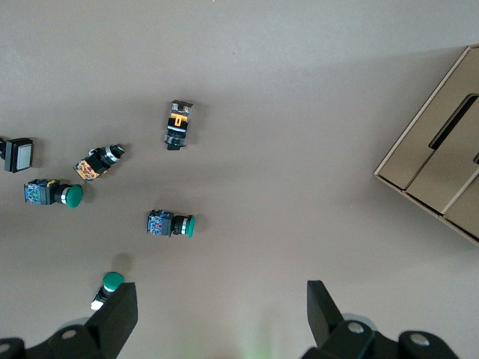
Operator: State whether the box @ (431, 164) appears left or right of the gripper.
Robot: right
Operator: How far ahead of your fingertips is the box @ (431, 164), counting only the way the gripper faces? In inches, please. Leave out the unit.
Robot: 9.7
